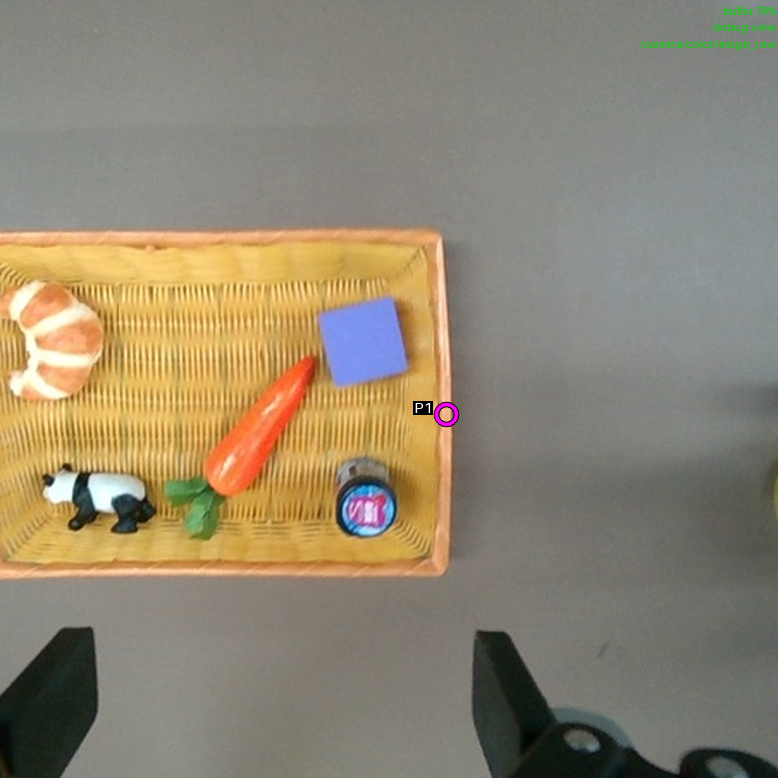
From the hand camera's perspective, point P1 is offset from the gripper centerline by 3.5cm up.
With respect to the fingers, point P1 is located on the right.
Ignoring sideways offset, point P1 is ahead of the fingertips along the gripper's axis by 37.6cm.
